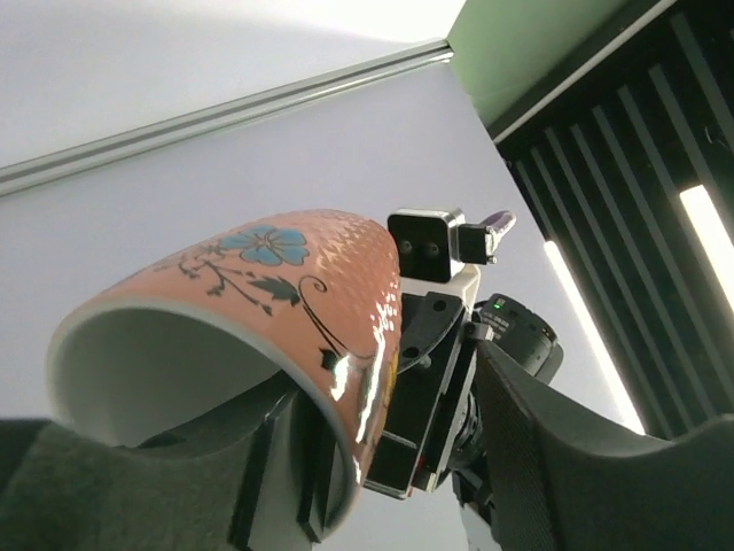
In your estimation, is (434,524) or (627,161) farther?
(627,161)

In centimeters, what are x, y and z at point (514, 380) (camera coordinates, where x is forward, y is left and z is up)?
(10.1, -3.1, -2.2)

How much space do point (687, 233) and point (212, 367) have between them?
315.2 cm

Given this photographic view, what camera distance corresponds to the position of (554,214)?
317.9 centimetres

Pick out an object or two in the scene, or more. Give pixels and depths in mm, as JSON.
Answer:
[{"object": "mug", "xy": [267, 276], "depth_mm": 116}]

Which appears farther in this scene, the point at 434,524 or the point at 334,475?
the point at 434,524

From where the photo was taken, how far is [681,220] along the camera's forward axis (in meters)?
2.678

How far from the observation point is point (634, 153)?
2787 millimetres

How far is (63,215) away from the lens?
0.725 m

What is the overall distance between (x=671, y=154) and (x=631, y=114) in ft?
1.053

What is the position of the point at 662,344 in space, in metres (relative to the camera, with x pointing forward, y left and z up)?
(2.921, -1.855, -0.437)

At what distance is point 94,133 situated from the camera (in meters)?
0.714

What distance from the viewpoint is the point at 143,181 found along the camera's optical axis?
760 mm

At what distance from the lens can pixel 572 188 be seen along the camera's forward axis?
122.13 inches

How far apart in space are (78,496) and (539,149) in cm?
347.9

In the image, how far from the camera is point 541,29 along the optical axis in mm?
2339

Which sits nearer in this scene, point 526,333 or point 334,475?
point 334,475

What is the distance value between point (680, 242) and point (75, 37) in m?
3.012
